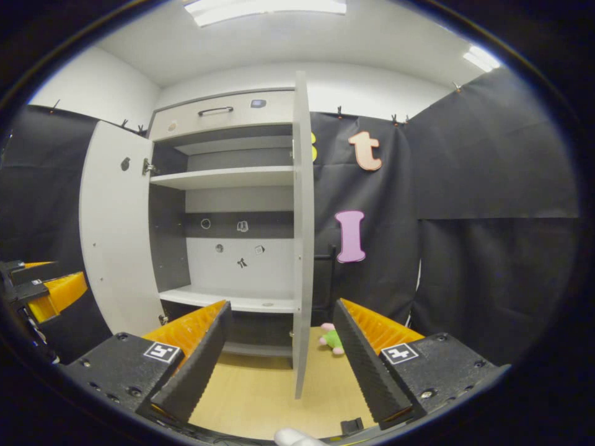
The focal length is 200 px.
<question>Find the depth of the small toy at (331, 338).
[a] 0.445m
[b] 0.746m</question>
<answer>b</answer>
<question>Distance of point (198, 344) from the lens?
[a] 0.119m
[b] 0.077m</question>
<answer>b</answer>
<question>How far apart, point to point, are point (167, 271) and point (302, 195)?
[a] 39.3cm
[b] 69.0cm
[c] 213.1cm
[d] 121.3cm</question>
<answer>b</answer>
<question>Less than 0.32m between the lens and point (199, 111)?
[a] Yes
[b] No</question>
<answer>b</answer>
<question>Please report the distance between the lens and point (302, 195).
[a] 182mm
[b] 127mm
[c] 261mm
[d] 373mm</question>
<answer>c</answer>
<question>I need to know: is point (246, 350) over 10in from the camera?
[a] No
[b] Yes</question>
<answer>b</answer>
